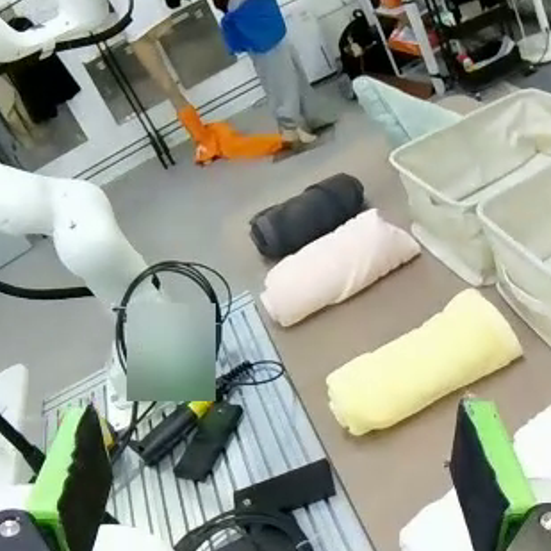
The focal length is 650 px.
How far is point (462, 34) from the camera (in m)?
3.289
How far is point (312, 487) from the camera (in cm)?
85.4
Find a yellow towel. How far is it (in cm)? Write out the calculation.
Pixel: (466, 341)
Edges: (337, 419), (502, 317)
Size in pixels = sqrt((502 - 337)^2 + (419 - 317)^2) = 194 px
Actual size ≈ 21.8 cm
Distance from the camera = focal length * actual size / size in pixels = 650 * 21.8 / 194 = 73.0 cm
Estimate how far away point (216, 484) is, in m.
0.941
